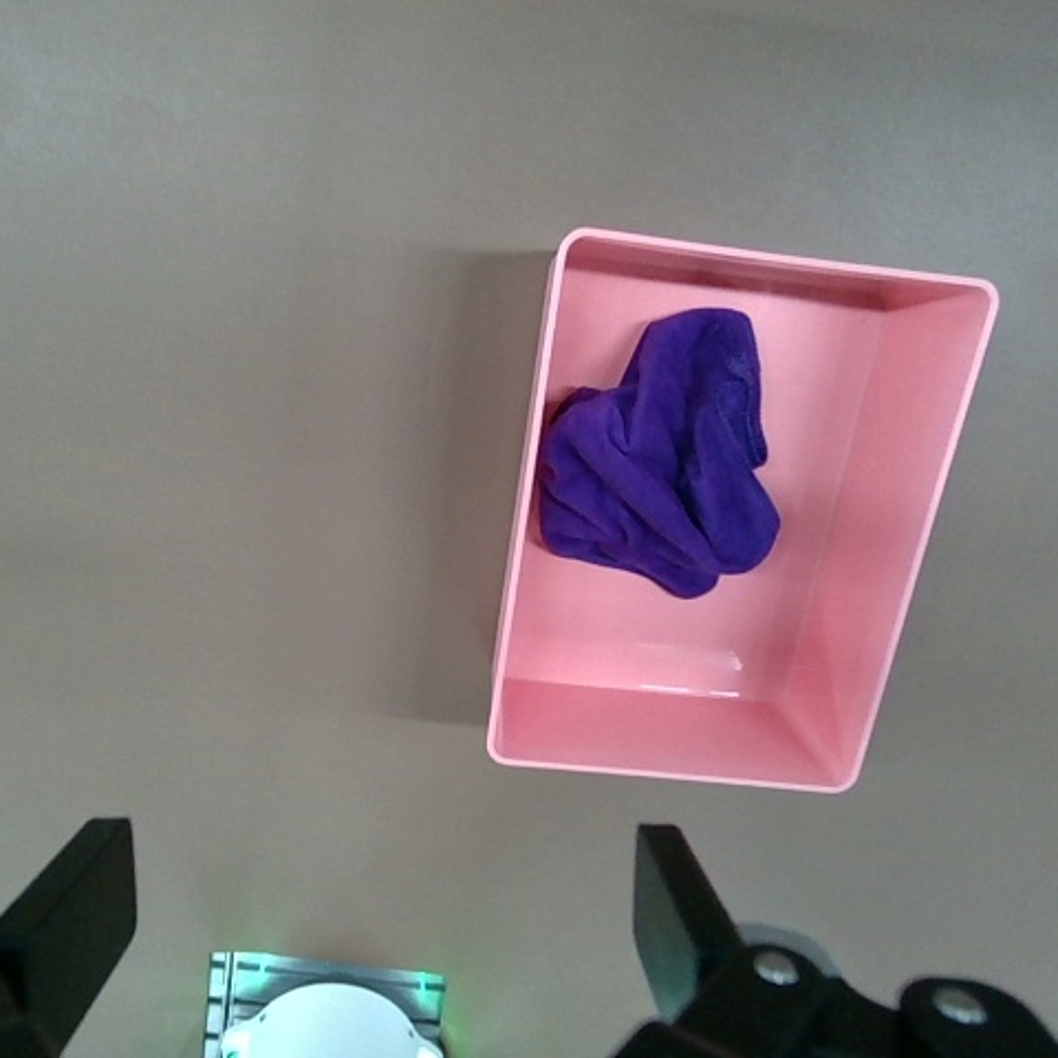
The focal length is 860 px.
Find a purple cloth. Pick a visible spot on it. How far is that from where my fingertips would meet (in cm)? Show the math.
Where the fingertips would meet: pixel (394, 843), depth ≈ 16.4 cm
Purple cloth: pixel (653, 494), depth ≈ 54.3 cm
Ahead = object depth - fingertip depth = 54.3 - 16.4 = 37.9 cm
Right of the fingertips ≈ 14.0 cm
Down from the fingertips ≈ -8.4 cm
Straight-line distance = √(ahead² + right² + down²) = √(37.9² + 14.0² + (-8.4)²) = 41.3 cm
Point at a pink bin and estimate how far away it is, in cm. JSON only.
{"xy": [750, 684], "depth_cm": 63.3}
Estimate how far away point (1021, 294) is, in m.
0.551
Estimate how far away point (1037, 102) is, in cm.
51.7
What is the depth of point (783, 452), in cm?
58.0
